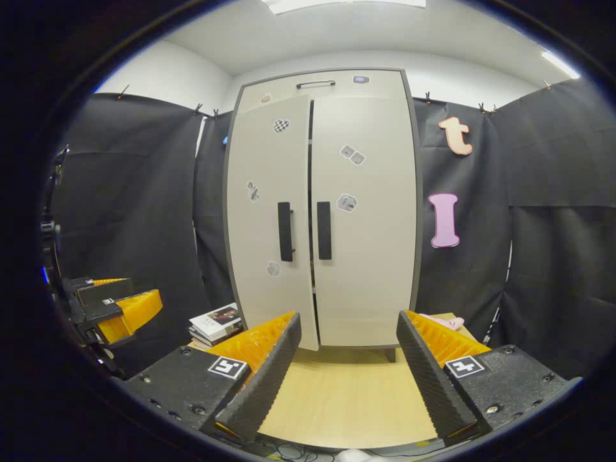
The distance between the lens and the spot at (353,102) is 16.5 inches.
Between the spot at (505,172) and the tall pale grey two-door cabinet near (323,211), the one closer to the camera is the tall pale grey two-door cabinet near (323,211).
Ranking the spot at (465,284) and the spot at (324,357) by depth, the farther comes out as the spot at (465,284).
